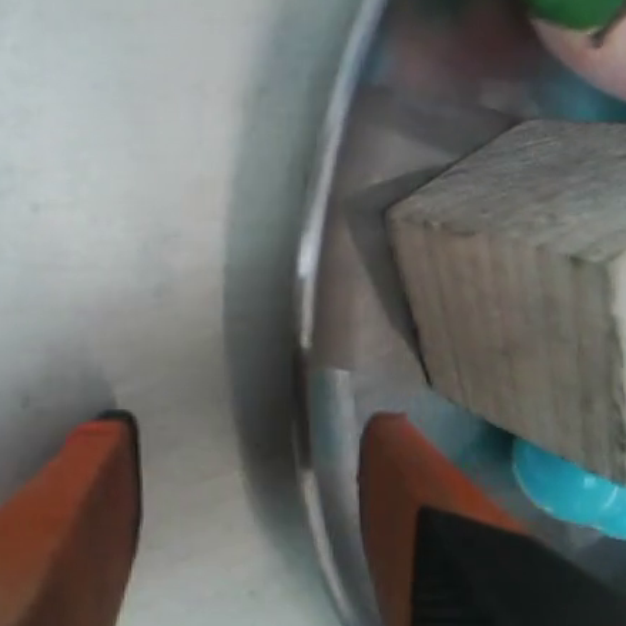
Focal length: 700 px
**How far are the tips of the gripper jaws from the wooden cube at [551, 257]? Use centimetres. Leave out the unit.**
5.9

